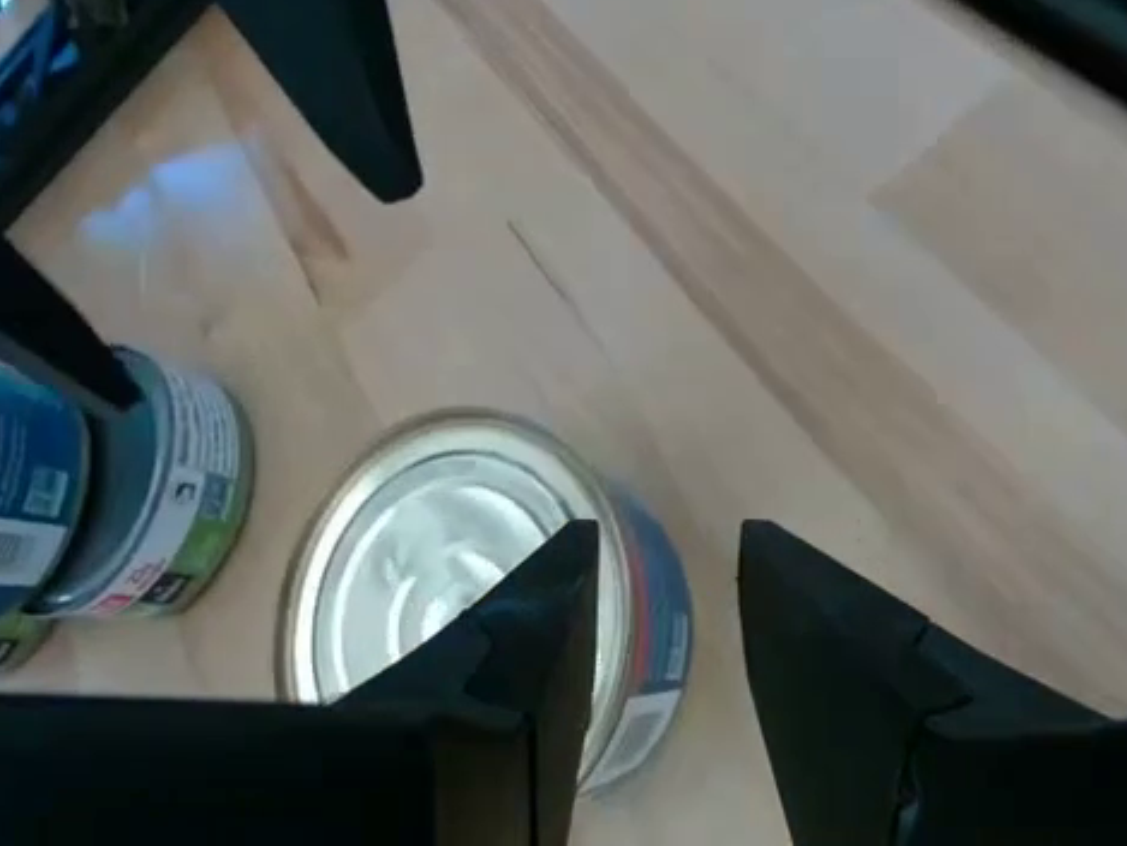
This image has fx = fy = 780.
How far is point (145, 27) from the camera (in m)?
0.336
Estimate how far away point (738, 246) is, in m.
0.194
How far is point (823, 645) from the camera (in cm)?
7.7
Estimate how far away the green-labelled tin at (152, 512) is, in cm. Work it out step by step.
Physical span ~ 7.4 cm
Endpoints: (118, 613), (199, 376)
Span in pixels = sqrt((199 - 118)**2 + (613 - 376)**2) = 250 px
Distance from the camera = focal length * physical span / span in pixels = 780 * 7.4 / 250 = 23.1 cm
